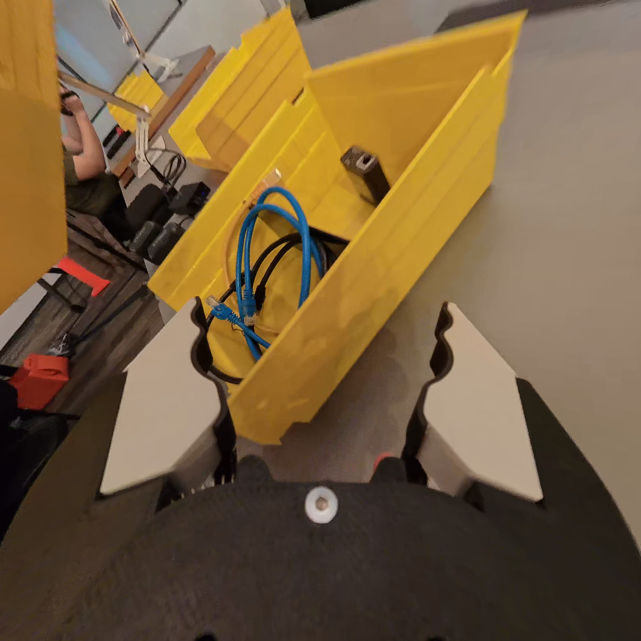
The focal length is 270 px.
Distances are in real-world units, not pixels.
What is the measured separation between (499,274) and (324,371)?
0.151m

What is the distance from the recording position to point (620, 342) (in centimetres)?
15.3

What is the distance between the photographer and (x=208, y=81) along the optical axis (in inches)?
24.09

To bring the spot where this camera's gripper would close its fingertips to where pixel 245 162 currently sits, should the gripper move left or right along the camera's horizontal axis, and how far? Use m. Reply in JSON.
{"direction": "left", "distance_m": 0.079}

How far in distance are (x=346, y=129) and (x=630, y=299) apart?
0.289 m

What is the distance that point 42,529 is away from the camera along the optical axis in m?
0.049

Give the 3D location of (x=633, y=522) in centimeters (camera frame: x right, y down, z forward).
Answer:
(14.7, 9.5, 12.6)

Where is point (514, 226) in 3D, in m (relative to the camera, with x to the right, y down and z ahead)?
(0.153, -0.074, 0.212)

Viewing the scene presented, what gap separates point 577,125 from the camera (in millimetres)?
217

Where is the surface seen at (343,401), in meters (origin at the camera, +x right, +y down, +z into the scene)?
(0.019, 0.068, 0.228)

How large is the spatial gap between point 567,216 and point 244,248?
0.886 ft

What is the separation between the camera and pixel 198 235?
0.938 feet

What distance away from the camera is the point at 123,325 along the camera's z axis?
2354 mm

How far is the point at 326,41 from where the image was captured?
0.592m

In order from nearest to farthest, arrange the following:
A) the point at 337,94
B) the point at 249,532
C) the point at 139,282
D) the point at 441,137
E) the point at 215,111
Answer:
1. the point at 249,532
2. the point at 441,137
3. the point at 337,94
4. the point at 215,111
5. the point at 139,282

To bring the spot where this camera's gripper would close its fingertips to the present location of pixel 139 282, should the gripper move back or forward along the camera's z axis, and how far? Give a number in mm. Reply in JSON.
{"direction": "forward", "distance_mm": 2394}

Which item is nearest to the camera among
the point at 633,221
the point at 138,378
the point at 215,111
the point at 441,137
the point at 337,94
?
the point at 138,378

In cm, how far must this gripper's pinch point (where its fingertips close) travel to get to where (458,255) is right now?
14.4

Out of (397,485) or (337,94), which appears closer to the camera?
(397,485)

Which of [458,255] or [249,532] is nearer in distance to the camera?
[249,532]

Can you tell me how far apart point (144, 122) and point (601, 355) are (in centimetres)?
140.8

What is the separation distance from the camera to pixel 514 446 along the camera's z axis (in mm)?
64

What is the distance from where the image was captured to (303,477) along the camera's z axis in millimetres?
218

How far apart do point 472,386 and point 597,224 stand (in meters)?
0.196

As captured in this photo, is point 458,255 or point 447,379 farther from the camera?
point 458,255

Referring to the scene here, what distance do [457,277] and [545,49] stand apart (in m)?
0.260

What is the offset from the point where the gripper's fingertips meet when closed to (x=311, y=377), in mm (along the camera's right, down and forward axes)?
(-6, 54, 34)
